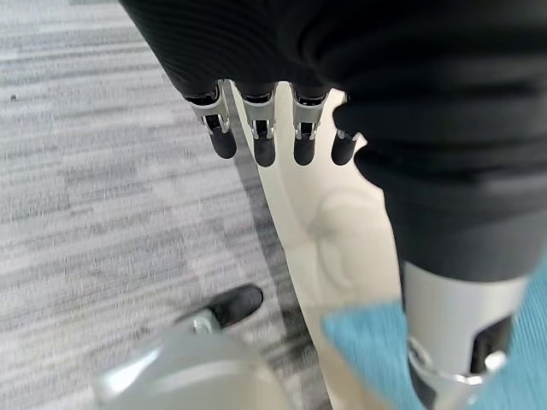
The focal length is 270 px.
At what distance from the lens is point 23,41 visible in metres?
0.59

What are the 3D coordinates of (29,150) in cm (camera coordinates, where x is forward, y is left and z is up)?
(54.7, 51.4, 14.3)

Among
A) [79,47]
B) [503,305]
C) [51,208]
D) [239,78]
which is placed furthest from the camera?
[79,47]

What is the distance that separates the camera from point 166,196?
22.84 inches

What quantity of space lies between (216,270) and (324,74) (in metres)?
0.54

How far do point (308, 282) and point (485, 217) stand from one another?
0.43m

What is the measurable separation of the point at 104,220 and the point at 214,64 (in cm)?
57.4

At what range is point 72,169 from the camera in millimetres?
556

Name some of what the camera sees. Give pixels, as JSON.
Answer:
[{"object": "blue cushion", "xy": [367, 342]}]

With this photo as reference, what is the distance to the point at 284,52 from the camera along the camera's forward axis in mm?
69

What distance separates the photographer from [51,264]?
0.51m

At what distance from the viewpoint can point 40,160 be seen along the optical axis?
54.7cm

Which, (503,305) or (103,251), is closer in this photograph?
(503,305)

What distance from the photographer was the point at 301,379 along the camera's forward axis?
55.3 centimetres

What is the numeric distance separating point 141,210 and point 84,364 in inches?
11.78

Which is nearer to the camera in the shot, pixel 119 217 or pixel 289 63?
pixel 289 63

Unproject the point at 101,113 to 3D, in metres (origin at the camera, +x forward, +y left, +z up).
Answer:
(0.594, 0.395, 0.238)

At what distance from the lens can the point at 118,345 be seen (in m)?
0.50
